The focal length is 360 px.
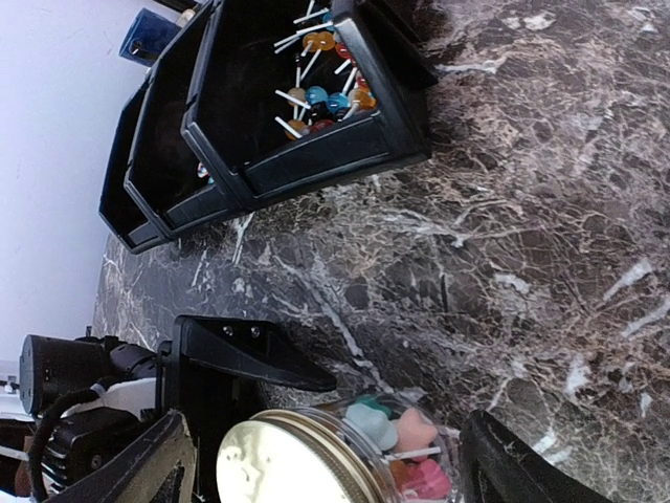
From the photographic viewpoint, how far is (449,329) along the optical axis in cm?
14.9

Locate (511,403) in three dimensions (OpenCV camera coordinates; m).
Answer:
(0.075, 0.061, 0.123)

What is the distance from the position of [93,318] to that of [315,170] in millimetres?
673

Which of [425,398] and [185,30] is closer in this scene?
[425,398]

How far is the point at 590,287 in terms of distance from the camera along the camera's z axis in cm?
11.0

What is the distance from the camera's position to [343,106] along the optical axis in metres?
0.20

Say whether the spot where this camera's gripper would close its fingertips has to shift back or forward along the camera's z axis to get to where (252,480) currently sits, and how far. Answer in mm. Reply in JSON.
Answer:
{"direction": "forward", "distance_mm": 21}

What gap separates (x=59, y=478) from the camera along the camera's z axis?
9.9 centimetres

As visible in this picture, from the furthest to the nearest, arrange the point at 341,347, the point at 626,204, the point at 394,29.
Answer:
the point at 341,347, the point at 394,29, the point at 626,204

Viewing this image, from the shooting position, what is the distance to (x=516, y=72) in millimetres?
140

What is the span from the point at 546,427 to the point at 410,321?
0.08m

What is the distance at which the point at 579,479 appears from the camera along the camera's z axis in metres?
0.10

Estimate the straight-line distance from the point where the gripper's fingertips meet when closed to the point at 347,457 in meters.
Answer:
0.01

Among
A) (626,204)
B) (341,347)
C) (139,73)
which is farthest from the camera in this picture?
(139,73)

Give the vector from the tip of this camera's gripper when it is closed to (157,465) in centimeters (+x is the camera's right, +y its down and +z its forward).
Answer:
(-4.2, 0.1, -2.1)

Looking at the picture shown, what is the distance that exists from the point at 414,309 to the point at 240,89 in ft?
0.56

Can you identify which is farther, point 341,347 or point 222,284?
point 222,284

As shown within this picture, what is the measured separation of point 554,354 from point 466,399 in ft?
0.14

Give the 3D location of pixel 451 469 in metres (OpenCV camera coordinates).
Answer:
(0.056, 0.097, 0.133)

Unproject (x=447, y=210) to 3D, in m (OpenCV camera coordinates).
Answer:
(0.056, -0.020, 0.159)

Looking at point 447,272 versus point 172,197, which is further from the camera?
point 172,197

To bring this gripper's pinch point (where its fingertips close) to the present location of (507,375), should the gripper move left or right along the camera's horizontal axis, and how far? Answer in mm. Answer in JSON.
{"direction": "right", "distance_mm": 73}

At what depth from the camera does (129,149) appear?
14.70 inches

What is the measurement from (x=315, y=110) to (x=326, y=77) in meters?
0.03

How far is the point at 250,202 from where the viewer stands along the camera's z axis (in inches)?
8.19

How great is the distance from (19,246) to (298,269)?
65.8cm

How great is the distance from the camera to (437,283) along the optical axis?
0.515 ft
